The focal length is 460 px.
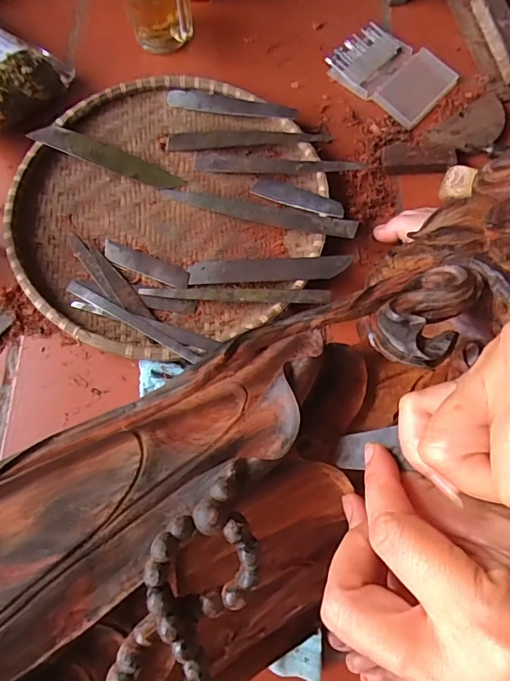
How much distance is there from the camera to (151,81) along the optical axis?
0.557 metres

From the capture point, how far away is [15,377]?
47.4 cm

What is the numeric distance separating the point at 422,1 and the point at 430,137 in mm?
232

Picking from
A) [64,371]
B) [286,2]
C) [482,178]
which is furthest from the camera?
[286,2]

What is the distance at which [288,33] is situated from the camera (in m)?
0.603

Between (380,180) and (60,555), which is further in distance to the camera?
(380,180)

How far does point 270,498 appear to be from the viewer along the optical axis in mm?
211

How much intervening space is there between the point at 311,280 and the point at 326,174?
0.425ft

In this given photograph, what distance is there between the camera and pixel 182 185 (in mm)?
529

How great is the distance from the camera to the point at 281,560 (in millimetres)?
216

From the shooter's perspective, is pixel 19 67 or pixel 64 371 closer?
pixel 64 371

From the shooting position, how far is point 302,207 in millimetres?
504

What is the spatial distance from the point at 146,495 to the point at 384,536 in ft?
0.308

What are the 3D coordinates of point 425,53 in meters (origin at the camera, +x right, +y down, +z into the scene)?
(0.212, -0.358, 0.577)

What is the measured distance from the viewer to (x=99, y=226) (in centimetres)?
52.1

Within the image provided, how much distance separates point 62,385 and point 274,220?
280 mm

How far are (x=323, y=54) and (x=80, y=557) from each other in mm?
628

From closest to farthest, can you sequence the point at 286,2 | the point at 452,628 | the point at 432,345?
the point at 452,628, the point at 432,345, the point at 286,2

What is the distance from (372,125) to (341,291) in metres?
0.233

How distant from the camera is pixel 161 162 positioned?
0.542 metres

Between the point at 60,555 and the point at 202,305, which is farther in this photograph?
the point at 202,305

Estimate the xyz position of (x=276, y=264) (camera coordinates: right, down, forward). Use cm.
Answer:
(2.3, -7.9, 48.4)

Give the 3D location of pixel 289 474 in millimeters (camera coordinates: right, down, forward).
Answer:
(16, 62, 213)
